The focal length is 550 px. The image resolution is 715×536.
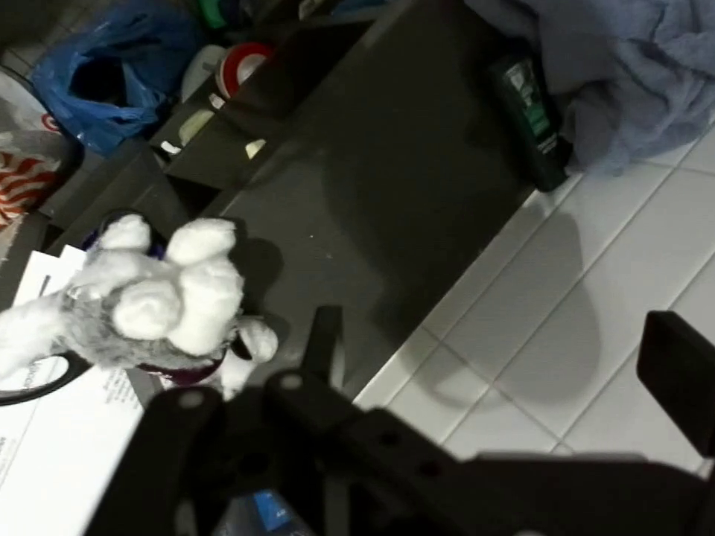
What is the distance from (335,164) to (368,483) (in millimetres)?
356

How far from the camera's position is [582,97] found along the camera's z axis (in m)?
0.432

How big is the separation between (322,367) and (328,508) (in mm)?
34

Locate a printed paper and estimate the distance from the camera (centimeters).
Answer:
[57, 439], 40.8 centimeters

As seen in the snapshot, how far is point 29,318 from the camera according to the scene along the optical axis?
13.20 inches

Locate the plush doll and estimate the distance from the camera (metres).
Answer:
(147,309), 0.306 metres

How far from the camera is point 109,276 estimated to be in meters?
0.331

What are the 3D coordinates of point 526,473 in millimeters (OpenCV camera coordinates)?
(28, 35, 90)

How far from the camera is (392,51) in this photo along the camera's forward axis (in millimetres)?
416

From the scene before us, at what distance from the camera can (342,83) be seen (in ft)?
1.349

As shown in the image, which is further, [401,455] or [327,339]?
[327,339]

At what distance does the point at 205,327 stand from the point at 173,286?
30 millimetres

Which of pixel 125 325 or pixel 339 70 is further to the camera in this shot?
pixel 339 70

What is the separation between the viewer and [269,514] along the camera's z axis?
37.4 centimetres

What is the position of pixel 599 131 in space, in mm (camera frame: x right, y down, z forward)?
(196, -111, 431)

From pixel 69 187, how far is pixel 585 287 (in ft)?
3.592

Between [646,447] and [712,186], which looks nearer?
[646,447]

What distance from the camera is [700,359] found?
0.127 meters

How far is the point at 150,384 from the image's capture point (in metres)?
0.406
